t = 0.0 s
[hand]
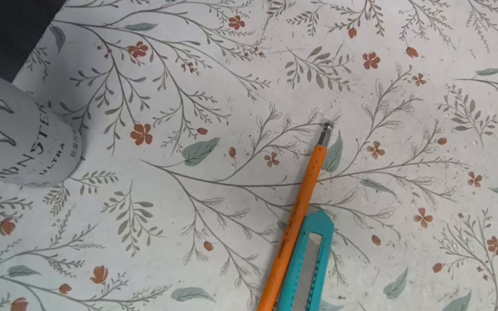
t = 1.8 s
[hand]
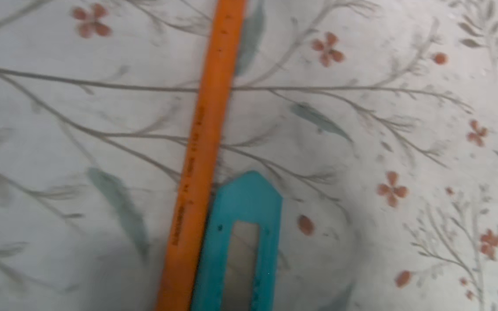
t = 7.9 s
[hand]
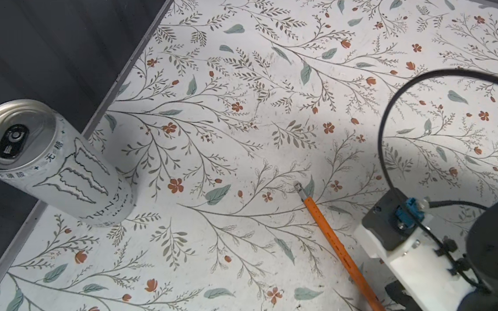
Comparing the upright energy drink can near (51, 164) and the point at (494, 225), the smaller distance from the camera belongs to the point at (494, 225).
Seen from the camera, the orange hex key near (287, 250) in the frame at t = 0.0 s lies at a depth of 0.212 m.
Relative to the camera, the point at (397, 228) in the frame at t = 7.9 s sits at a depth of 0.206 m.
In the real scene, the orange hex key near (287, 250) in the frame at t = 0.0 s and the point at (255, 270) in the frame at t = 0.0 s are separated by 0.030 m, point to point.
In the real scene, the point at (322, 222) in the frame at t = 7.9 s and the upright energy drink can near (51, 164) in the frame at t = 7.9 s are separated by 0.253 m, point to point.
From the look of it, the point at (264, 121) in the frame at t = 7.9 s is 0.401 m from the camera.
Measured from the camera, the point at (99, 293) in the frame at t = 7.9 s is 0.322 m away.
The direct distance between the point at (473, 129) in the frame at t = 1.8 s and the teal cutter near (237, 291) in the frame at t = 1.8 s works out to 0.129 m.
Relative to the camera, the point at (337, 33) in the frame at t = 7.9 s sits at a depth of 0.465 m.
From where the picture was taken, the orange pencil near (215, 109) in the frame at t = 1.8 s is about 0.106 m away.
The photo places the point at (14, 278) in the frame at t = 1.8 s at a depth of 0.100 m.
